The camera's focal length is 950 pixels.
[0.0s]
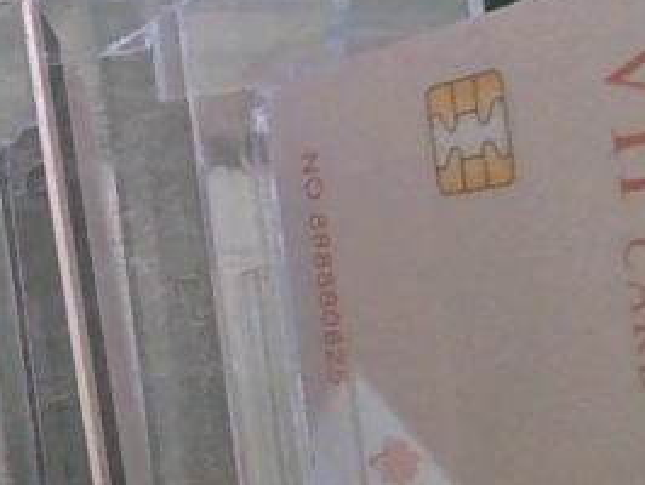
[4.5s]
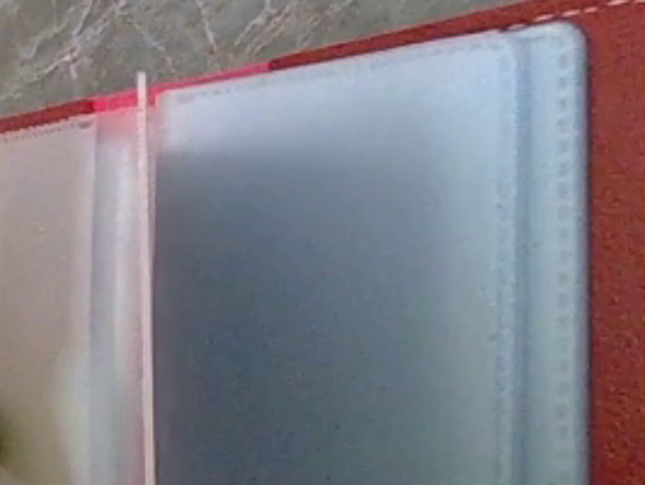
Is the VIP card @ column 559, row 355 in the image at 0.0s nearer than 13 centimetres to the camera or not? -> yes
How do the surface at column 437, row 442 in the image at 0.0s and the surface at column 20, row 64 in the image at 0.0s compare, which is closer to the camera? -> Between the surface at column 437, row 442 in the image at 0.0s and the surface at column 20, row 64 in the image at 0.0s, the lens is nearest to the surface at column 437, row 442 in the image at 0.0s.
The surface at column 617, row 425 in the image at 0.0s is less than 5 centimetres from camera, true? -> no
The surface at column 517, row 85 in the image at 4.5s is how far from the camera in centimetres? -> The camera sees the surface at column 517, row 85 in the image at 4.5s at a depth of 10.1 centimetres.
